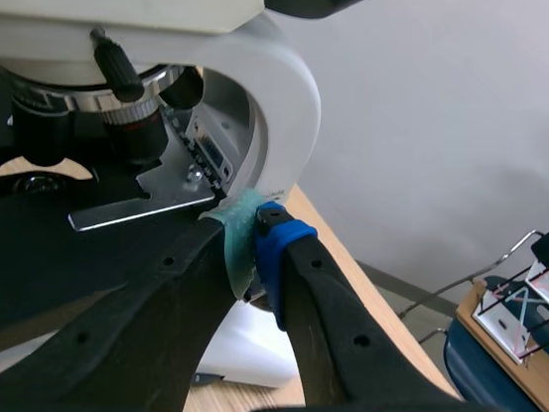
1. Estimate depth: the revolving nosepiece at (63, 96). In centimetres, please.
The camera is 12.3cm from the revolving nosepiece at (63, 96).
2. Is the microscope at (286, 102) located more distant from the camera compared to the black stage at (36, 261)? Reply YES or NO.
YES
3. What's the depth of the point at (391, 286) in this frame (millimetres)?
Roughly 1518mm.
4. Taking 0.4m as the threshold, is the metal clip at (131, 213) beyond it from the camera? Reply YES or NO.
NO
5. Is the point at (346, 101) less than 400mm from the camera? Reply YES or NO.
NO
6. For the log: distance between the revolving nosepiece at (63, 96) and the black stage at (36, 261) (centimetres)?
6.3cm
